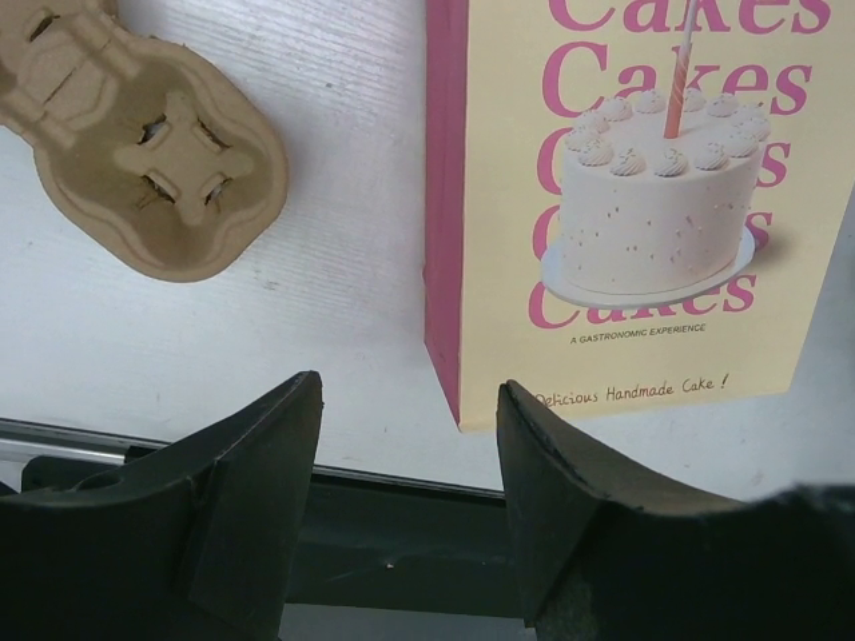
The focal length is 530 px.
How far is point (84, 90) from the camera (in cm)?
23.8
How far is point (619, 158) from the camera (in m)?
0.24
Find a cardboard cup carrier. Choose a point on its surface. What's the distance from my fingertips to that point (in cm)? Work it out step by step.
Where the fingertips would meet: at (407, 387), depth ≈ 14.9 cm
Cardboard cup carrier: at (132, 132), depth ≈ 27.4 cm
Forward = object depth - fingertip depth = 27.4 - 14.9 = 12.5 cm
Right of the fingertips ≈ -14.9 cm
Down from the fingertips ≈ -11.9 cm
Straight-line distance = sqrt(forward^2 + right^2 + down^2) = sqrt(12.5^2 + (-14.9)^2 + (-11.9)^2) = 22.8 cm
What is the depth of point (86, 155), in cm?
26.4
